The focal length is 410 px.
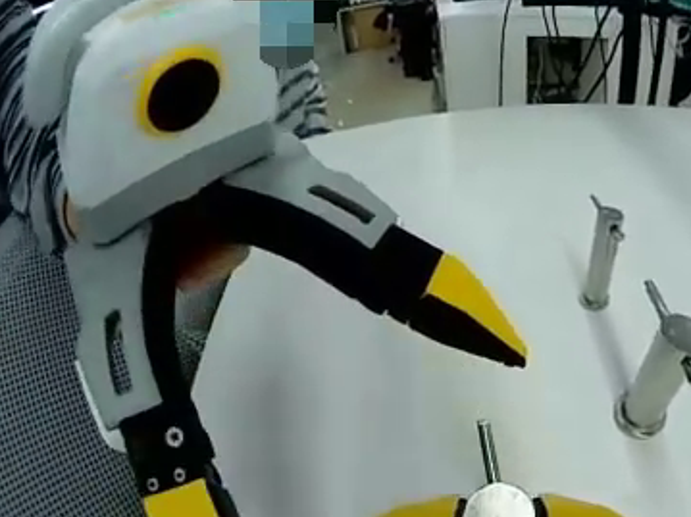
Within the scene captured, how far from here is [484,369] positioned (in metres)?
0.192

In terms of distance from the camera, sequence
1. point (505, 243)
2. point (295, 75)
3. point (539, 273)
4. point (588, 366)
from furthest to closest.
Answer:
point (295, 75) → point (505, 243) → point (539, 273) → point (588, 366)

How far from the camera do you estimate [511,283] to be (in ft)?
0.764

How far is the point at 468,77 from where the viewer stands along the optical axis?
1792 mm

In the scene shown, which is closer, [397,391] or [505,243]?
[397,391]

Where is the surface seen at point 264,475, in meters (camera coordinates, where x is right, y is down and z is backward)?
(-0.048, 0.105, -0.184)

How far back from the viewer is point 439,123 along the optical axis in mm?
458

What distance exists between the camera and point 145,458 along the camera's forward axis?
0.300ft

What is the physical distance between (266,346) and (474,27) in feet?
6.176

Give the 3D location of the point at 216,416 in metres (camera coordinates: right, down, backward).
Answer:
(-0.082, 0.087, -0.223)

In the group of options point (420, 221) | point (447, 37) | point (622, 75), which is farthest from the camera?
point (447, 37)

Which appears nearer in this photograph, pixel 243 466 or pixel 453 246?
pixel 243 466

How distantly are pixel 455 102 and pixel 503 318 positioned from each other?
2002mm

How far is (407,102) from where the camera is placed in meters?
2.931

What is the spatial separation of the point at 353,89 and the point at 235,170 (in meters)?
3.769

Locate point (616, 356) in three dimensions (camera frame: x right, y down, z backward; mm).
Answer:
(137, 49, -170)

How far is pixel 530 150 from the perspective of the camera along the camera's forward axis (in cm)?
36.2

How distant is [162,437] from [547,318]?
19.7cm

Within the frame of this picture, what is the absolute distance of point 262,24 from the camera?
104 millimetres

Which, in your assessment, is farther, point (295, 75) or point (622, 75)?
point (295, 75)

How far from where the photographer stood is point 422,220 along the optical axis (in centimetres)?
31.0

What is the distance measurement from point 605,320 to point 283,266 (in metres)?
0.228

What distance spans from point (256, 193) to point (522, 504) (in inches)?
5.06
